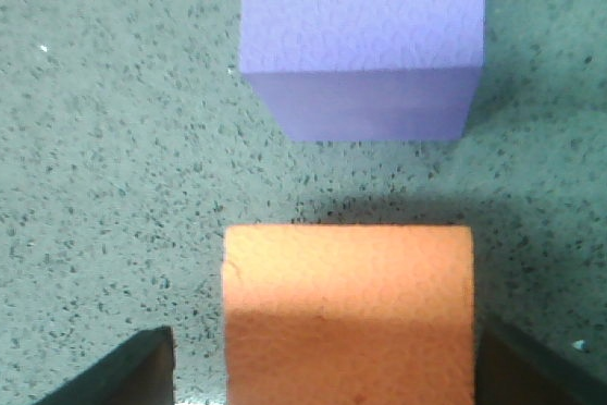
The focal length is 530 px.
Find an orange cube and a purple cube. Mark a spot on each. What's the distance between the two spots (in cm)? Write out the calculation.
Orange cube: at (349, 350), depth ≈ 12.3 cm
Purple cube: at (358, 65), depth ≈ 13.1 cm
Gap across the image ≈ 6.8 cm
Depth gap = 13.1 - 12.3 = 0.8 cm
Distance = √(gap across the image² + depth gap²) = √(6.8² + 0.8²) = 6.8 cm
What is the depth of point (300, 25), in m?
0.135
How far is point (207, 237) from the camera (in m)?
0.197
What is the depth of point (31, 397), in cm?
20.3
